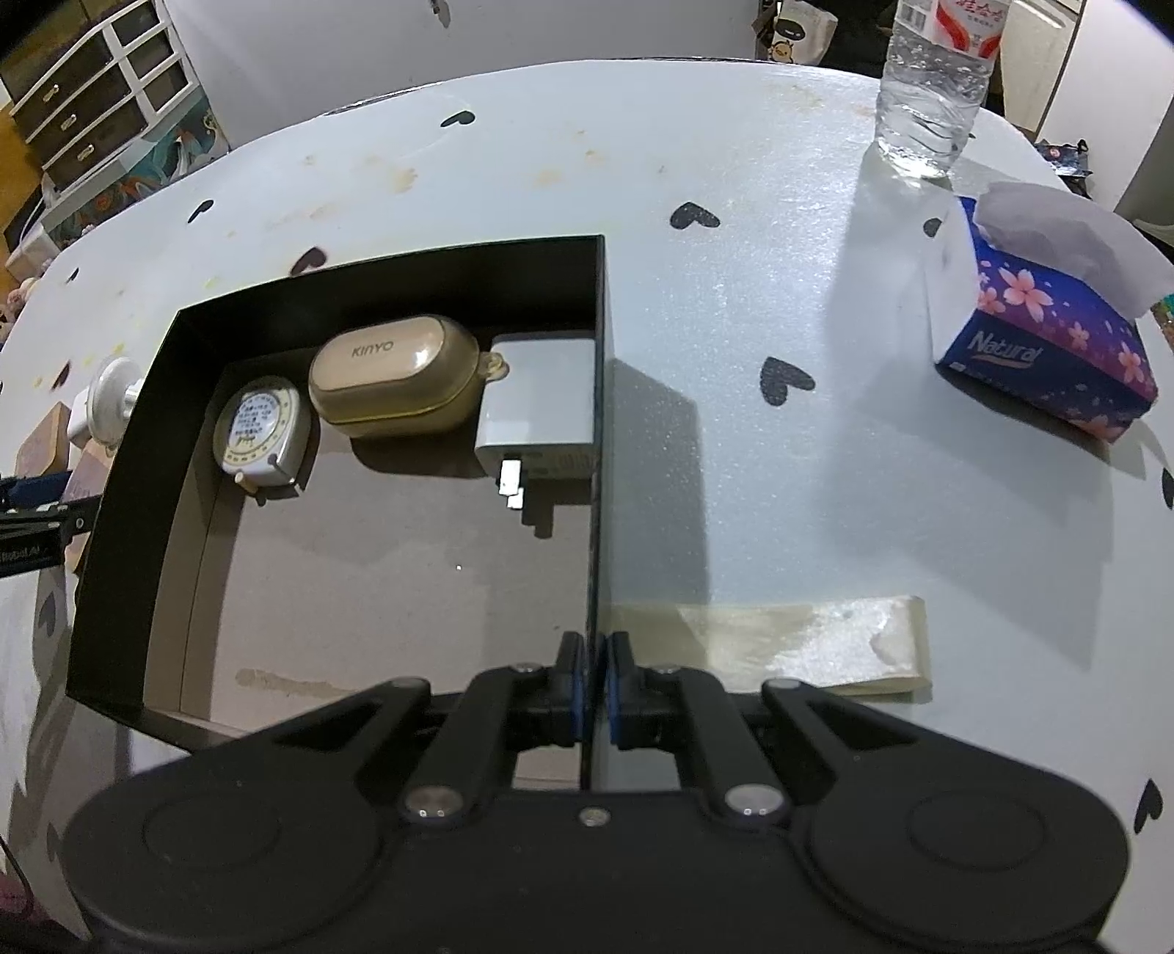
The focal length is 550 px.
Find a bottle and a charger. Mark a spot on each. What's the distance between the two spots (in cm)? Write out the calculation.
Bottle: at (927, 107), depth ≈ 22.7 cm
Charger: at (536, 425), depth ≈ 18.3 cm
Gap across the image ≈ 32.2 cm
Depth gap = 22.7 − 18.3 = 4.4 cm
Straight-line distance = √(gap across the image² + depth gap²) = √(32.2² + 4.4²) = 32.5 cm
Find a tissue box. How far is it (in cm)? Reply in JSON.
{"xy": [1041, 336], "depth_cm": 16.2}
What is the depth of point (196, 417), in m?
0.199
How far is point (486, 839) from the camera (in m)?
0.048
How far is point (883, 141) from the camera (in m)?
0.275
